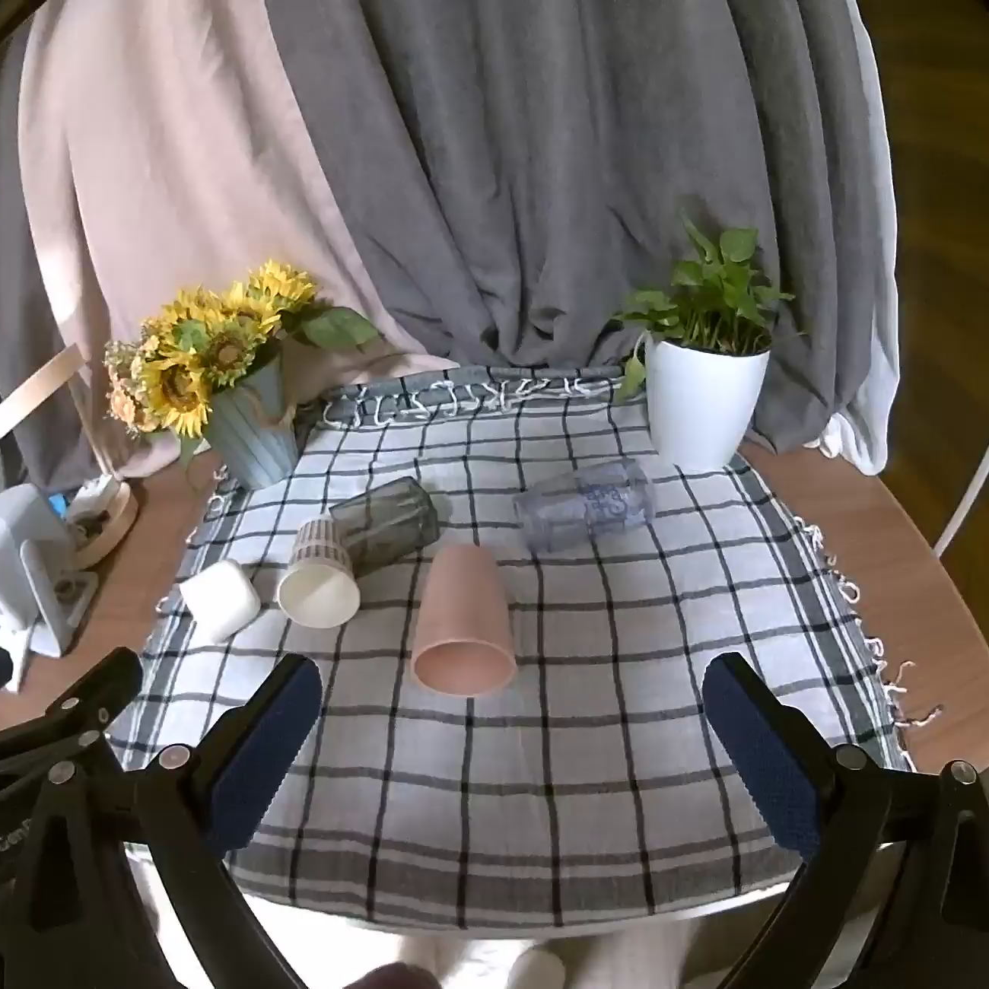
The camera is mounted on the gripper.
(1) In relation to the plant pot seen at x=700, y=396, is the pink cup right or left in the image?
Solution: Left
(2) Suppose the fingers open to 0.17 meters. Is the pink cup too wide to slip between them? True or false?
Solution: False
(3) would the plant pot seen at x=700, y=396 travel farther from the camera or closer to it on its way to the checked cloth seen at x=577, y=794?
Solution: Closer
(4) Which direction in the image, down or up, should the pink cup be moved toward the checked cloth seen at x=577, y=794?
Solution: Down
